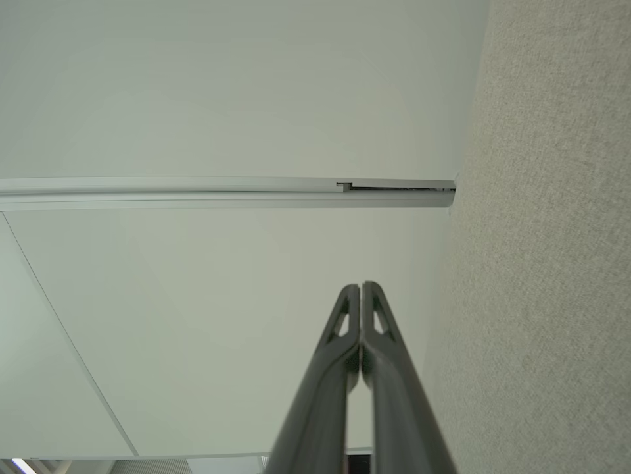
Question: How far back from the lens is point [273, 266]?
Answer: About 82.9 centimetres.

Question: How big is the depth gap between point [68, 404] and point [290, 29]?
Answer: About 44.5 centimetres.

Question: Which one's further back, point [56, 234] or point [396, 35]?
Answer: Point [56, 234].

